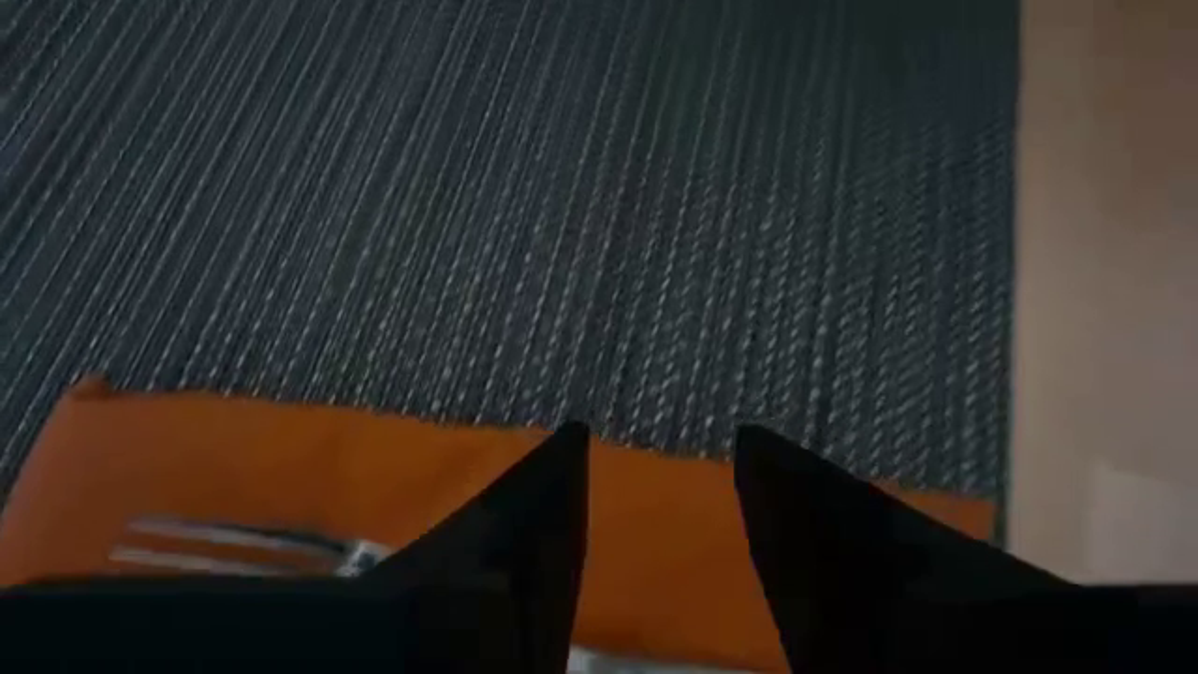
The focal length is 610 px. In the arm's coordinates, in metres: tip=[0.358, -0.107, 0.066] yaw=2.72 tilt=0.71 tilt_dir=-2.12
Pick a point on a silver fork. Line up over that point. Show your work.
Silver fork: pixel (236, 536)
Going straight down, the gripper lands at: (617, 489)
Offset right in the image ≈ -0.100 m
Offset up in the image ≈ -0.013 m
Image right, in the arm's axes = (cos(yaw), sin(yaw)) = (cos(2.72), sin(2.72)) = (-0.912, 0.409)
Image up, in the arm's axes = (-sin(yaw), cos(yaw)) = (-0.409, -0.912)
Move = offset right × image right + offset up × image up = -0.100 × (-0.912, 0.409) + (-0.013) × (-0.409, -0.912) = (0.097, -0.029) m
New position = tip + move = (0.358, -0.107) + (0.097, -0.029) = (0.455, -0.136) m
Distance to move = √(0.097² + (-0.029)²) = 0.101 m
Lined up before moving (within 0.02 m)? 0.101 ≥ 0.02, so no
